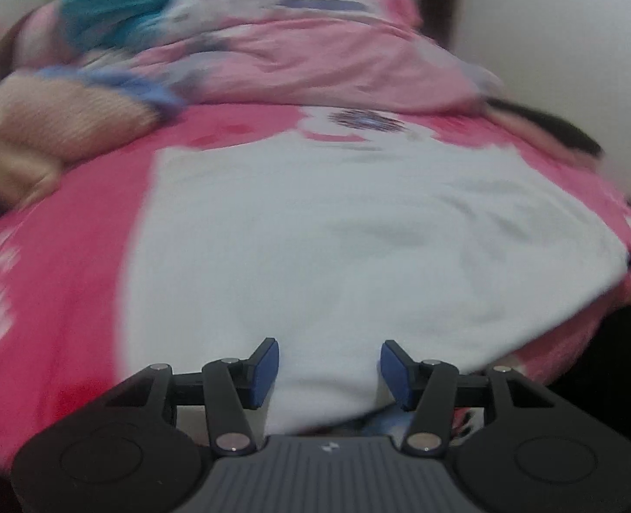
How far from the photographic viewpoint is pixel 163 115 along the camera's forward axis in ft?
1.602

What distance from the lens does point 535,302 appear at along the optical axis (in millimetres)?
202

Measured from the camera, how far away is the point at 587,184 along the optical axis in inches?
18.57

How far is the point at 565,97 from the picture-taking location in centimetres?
113.0

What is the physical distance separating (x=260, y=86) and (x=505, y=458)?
0.654 m

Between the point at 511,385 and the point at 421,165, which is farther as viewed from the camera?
the point at 421,165

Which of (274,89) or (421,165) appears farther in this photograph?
(274,89)

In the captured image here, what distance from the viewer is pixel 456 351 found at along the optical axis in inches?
6.67

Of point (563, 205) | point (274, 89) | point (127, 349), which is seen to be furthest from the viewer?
point (274, 89)

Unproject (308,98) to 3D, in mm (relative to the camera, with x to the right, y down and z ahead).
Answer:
(-16, -310, 585)

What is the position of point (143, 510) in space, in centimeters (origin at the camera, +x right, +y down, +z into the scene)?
(-3.0, 4.2, 3.6)

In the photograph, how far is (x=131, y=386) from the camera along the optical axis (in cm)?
8.1

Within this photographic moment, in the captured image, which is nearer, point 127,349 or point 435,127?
point 127,349

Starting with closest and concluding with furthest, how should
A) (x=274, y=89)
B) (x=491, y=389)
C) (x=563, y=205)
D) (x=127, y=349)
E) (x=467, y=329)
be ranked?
(x=491, y=389) → (x=127, y=349) → (x=467, y=329) → (x=563, y=205) → (x=274, y=89)

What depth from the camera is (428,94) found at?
2.068 feet

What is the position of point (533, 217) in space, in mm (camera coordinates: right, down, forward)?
(211, -41, 263)

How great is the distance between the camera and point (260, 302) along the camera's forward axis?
185 millimetres

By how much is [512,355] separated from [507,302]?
1.53 inches

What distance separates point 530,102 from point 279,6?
1476mm

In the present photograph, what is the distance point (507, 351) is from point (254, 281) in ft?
0.553

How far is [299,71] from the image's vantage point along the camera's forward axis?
58.8cm

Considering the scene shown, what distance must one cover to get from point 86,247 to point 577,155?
87.9 cm
